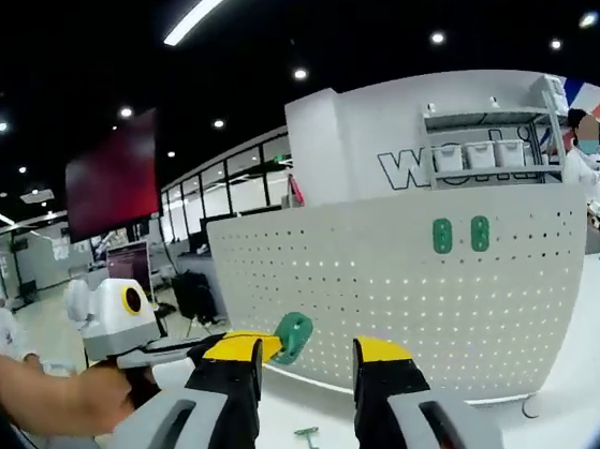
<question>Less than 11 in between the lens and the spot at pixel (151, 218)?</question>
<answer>no</answer>
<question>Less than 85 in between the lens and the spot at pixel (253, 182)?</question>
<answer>no</answer>
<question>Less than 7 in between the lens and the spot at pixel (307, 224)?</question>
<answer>no</answer>
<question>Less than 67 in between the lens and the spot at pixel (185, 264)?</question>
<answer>no</answer>
